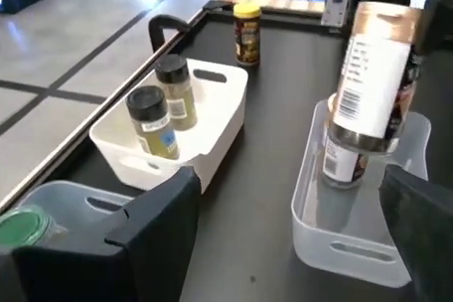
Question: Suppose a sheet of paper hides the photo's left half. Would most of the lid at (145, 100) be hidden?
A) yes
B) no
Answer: A

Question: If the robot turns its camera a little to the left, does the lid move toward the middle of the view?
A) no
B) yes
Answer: B

